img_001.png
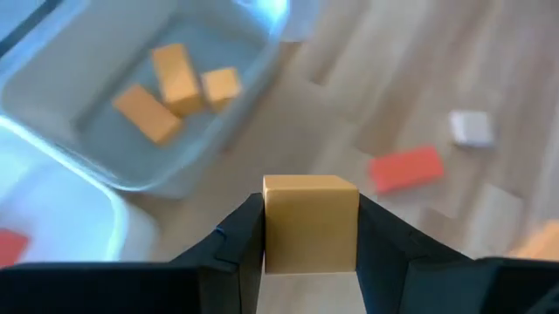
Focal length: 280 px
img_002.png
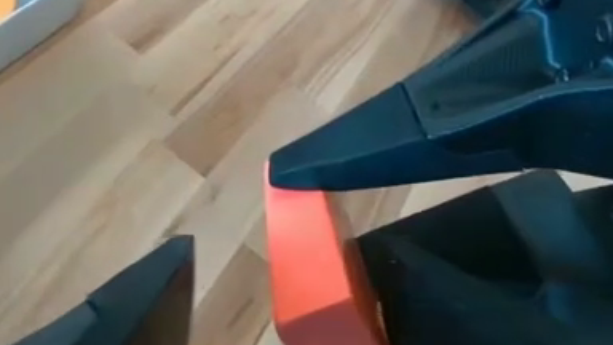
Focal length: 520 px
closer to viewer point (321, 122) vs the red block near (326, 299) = red block near (326, 299)
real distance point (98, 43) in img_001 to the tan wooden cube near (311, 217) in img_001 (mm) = 254
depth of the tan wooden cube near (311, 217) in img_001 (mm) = 87
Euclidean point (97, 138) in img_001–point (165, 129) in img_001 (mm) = 69
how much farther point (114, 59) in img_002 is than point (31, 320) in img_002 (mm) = 84
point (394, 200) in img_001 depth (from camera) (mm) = 251
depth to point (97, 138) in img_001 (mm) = 261
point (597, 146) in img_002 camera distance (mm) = 111
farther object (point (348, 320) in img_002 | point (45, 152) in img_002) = point (45, 152) in img_002
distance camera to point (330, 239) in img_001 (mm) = 88
